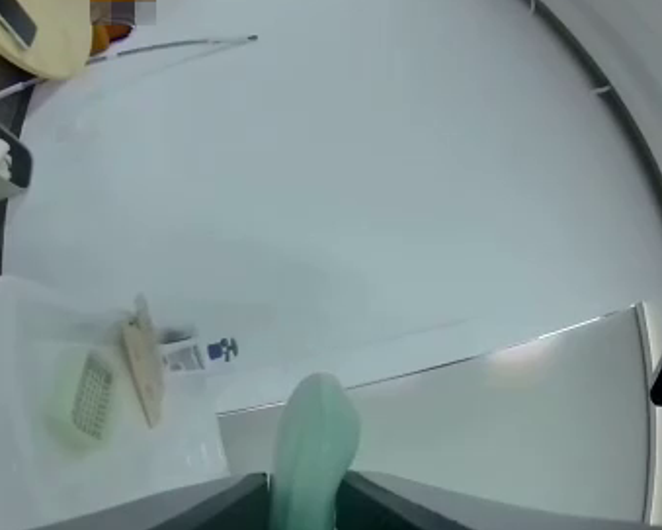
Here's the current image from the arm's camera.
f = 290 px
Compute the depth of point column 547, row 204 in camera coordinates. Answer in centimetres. 84.8 centimetres
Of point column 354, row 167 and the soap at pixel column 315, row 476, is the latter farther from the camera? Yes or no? No
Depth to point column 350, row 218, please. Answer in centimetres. 78.2 centimetres
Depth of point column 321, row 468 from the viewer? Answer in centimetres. 8.6 centimetres
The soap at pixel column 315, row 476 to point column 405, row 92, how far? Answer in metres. 0.901 metres
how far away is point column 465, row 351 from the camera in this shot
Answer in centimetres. 69.6 centimetres
